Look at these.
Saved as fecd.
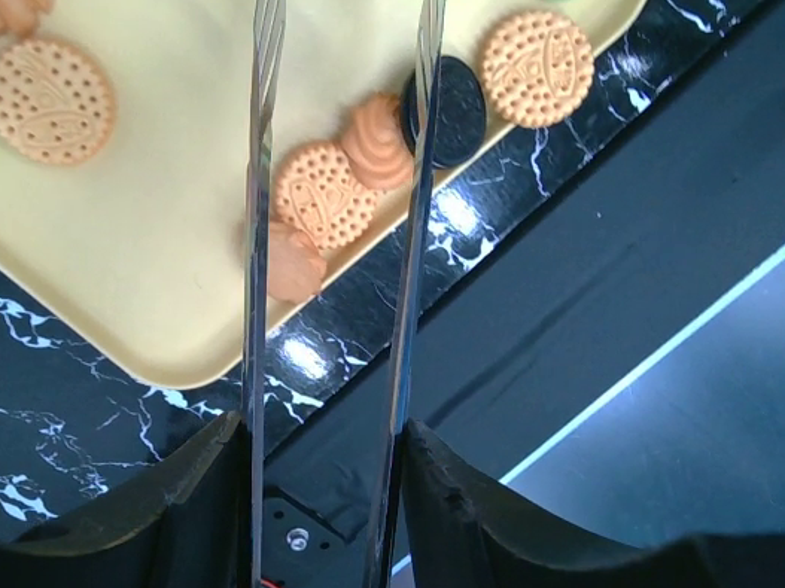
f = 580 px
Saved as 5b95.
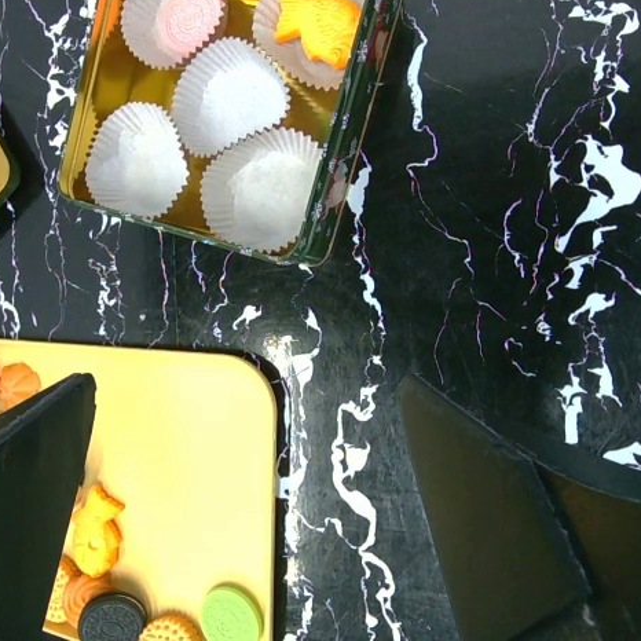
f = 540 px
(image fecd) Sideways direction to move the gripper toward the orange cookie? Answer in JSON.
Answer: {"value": "right"}
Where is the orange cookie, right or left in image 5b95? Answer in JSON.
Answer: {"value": "left"}
